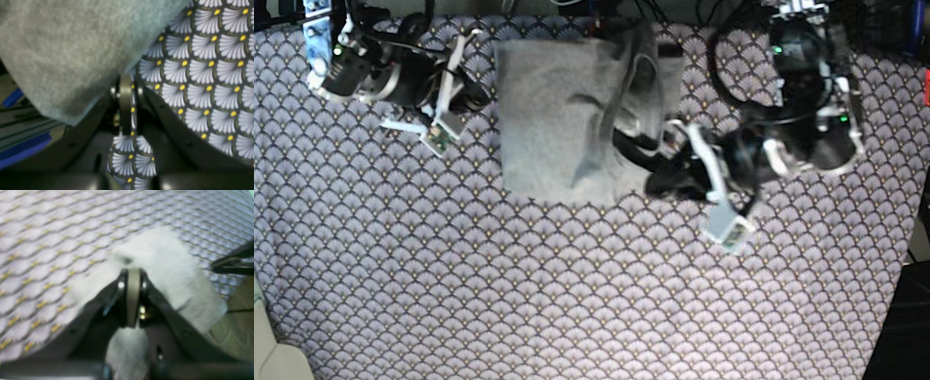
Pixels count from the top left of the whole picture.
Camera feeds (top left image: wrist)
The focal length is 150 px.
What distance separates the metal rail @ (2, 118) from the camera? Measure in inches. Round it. The camera is 9 inches from the metal rail @ (2, 118).
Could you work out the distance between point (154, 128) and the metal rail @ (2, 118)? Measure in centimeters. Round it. It comes to 26 centimeters.
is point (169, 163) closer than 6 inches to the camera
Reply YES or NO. YES
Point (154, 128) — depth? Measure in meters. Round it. Somewhere near 0.08 meters.
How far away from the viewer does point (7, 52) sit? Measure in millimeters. I'd say 119 millimeters.
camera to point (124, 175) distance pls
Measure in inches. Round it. It's 7 inches away.
